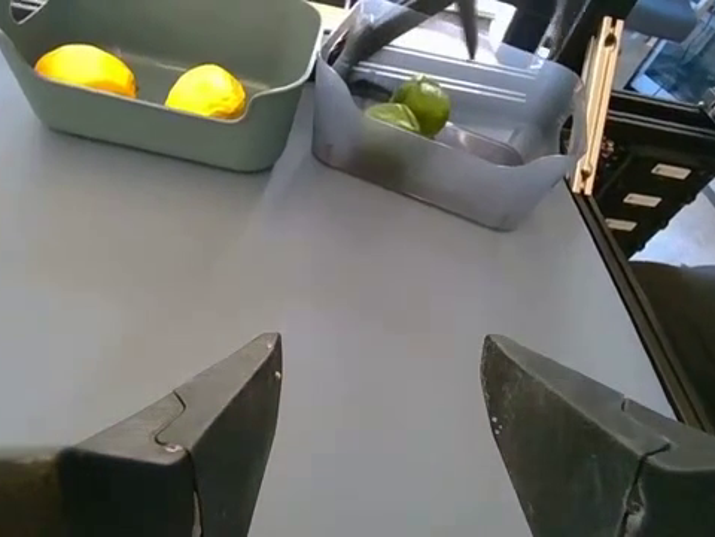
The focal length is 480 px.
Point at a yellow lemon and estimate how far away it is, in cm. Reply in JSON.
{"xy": [85, 66], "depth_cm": 31.9}
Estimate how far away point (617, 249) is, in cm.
39.3
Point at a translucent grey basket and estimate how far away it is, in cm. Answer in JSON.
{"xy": [486, 170], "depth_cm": 34.1}
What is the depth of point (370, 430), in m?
0.251
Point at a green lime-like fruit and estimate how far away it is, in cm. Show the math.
Position in the image: (419, 94)
Endpoints: (405, 82), (445, 124)
Size in pixels = sqrt((445 - 405)^2 + (124 - 82)^2) = 58 px
Physical size ≈ 4.8 cm
Distance from the camera = focal length * physical size / size in pixels = 480 * 4.8 / 58 = 39.7 cm
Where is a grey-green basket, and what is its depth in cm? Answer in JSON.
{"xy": [253, 36], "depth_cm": 39.1}
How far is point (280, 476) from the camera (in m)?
0.227
